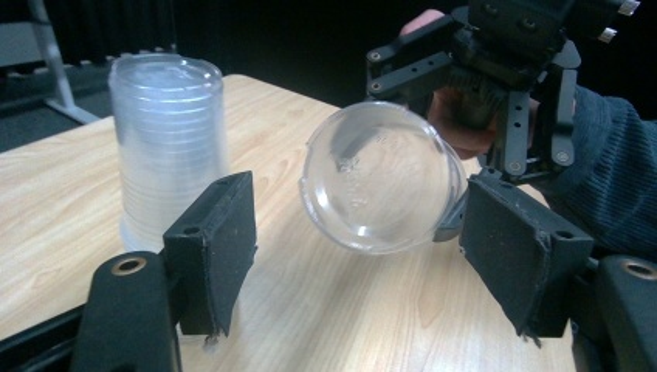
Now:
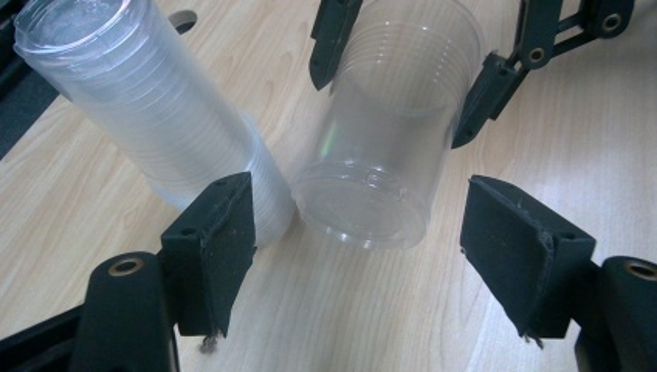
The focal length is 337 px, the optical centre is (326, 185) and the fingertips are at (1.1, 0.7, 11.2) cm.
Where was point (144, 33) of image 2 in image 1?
[209, 103]
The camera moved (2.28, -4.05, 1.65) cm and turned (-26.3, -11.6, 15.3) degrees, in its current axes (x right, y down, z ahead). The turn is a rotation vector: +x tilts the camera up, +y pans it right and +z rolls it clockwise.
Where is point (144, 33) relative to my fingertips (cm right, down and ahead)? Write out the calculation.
Match in image 1: (209, 103)
Lens distortion: small
Without the rotation = (209, 103) rotated by (26.3, 11.6, -15.3) degrees = (221, -48)
Parallax in y = -48 - 33 = -81 px
Pixels from centre = -48 - 185 = -233 px
Depth = (focal length * move down - pixels from centre * move ahead) / parallax = (337 * (-4.05) - (-233) * 1.65) / (-81) = (-1364.85 - (-384.45)) / (-81) = -980.4 / (-81) = 12.1 cm
Right of the camera = (x - centre x) * depth / focal length = (144 - 326) * 12.1 / 337 = -6.5 cm
Down from the camera = (y - centre y) * depth / focal length = (33 - 185) * 12.1 / 337 = -5.5 cm
Offset = (right, down, depth) - fingertips = (-6.5, -5.5, 12.1) - (1.1, 0.7, 11.2) = (-7.6, -6.2, 0.9) cm
If I closed now, would that point be between the fingertips? no
